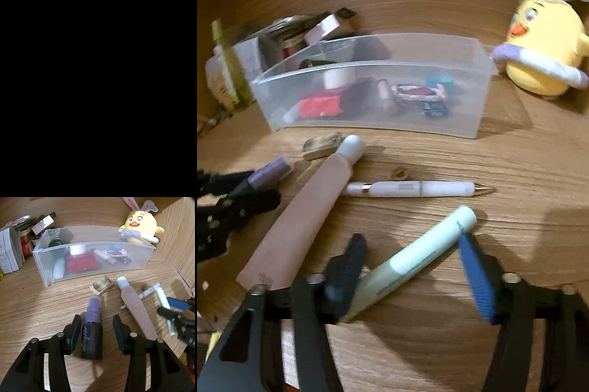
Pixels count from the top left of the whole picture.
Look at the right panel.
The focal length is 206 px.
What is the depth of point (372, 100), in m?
0.176
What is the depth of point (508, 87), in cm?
27.8
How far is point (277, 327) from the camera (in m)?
0.055
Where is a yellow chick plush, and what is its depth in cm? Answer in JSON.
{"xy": [550, 53], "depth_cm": 18.0}
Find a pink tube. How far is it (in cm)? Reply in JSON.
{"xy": [305, 217], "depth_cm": 12.0}
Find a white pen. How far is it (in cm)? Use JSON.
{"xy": [415, 188], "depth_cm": 14.4}
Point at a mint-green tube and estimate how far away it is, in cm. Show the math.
Location: (415, 260)
Opposite edges: (396, 253), (413, 276)
Apparent span = sqrt((413 - 396)^2 + (276 - 253)^2) = 29 px
Physical span ≈ 1.6 cm
Distance = focal length * physical span / apparent span = 206 * 1.6 / 29 = 11.4 cm
